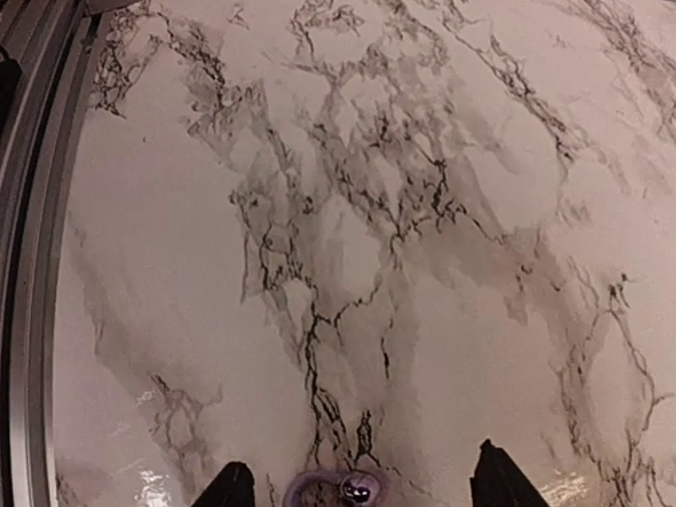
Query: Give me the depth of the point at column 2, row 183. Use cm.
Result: 18 cm
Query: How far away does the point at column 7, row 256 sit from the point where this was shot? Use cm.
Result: 17 cm
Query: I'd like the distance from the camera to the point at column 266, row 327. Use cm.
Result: 15 cm
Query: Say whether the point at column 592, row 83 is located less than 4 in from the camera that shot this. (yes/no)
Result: no
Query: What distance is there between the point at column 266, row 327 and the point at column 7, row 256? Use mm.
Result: 131 mm
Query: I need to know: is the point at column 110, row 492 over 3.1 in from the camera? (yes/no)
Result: yes
